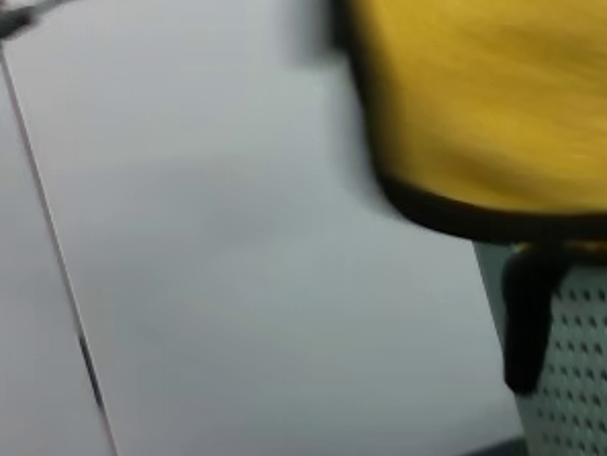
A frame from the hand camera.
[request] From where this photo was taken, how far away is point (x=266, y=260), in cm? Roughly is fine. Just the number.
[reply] 78
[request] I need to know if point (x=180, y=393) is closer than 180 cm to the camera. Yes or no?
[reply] yes
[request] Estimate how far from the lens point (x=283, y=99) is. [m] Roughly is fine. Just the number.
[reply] 0.79
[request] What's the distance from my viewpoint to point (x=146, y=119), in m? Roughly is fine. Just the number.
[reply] 0.76
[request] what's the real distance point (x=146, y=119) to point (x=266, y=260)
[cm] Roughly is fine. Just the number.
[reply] 11
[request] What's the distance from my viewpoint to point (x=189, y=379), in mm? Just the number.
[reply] 765
